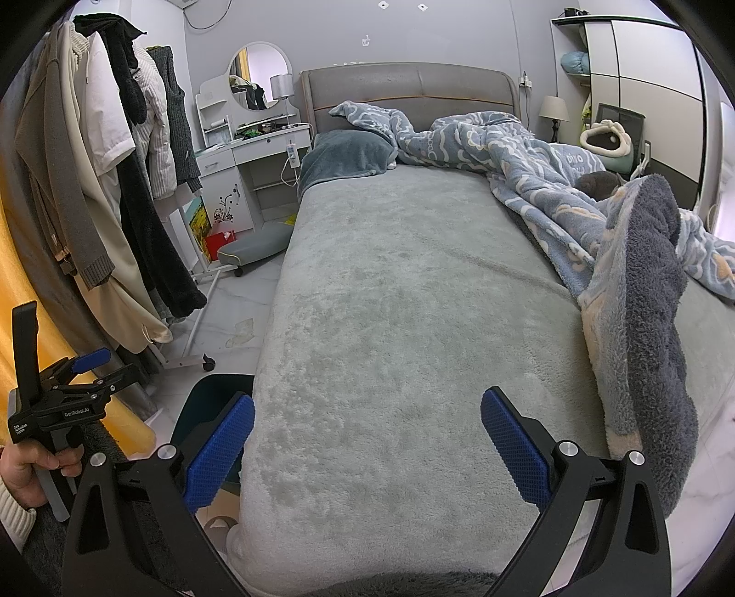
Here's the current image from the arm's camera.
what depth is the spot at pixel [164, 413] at Maybe 29.9 in.
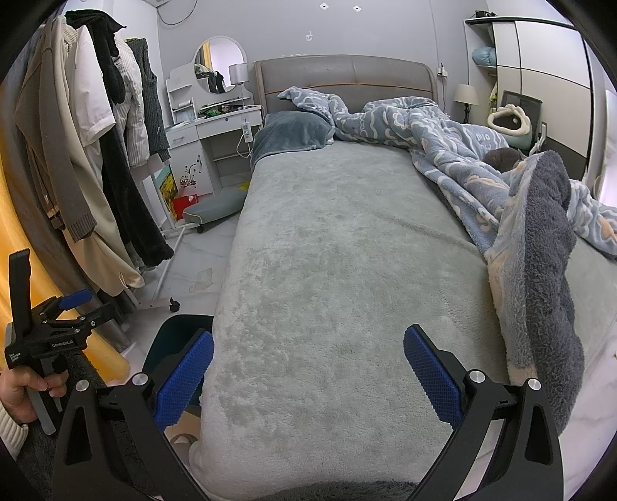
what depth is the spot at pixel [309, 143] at Maybe 40.9 in.
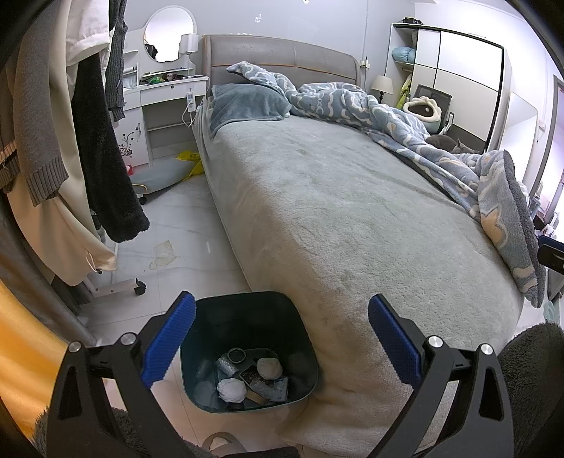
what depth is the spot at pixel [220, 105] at Maybe 35.9 in.
